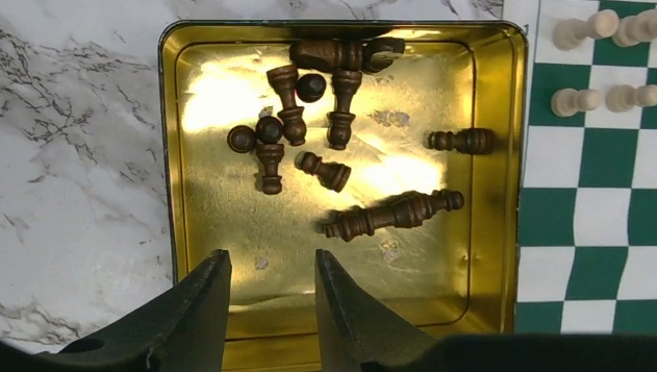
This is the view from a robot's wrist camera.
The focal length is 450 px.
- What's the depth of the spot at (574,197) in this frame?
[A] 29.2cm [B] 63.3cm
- [A]
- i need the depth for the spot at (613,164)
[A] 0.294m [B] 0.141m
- [A]
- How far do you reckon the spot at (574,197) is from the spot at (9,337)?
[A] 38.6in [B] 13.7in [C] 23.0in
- [B]
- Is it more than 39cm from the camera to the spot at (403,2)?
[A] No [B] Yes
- [A]
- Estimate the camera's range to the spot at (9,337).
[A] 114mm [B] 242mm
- [B]
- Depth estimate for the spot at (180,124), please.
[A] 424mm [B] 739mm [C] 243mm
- [C]
